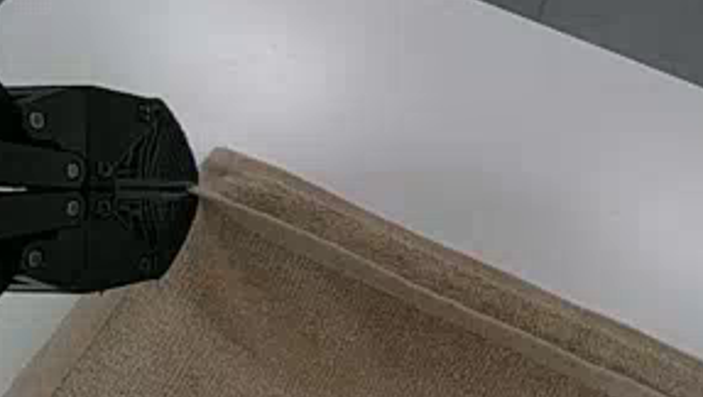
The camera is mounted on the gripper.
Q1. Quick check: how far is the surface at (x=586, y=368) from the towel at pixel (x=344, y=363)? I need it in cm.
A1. 11.5

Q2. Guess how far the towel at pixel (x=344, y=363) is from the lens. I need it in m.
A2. 0.242

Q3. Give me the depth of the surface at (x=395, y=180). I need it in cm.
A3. 28.4

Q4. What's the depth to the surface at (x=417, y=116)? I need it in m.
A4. 0.301

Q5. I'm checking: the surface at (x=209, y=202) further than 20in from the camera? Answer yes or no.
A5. no

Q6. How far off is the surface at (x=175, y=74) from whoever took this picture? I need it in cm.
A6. 29.7

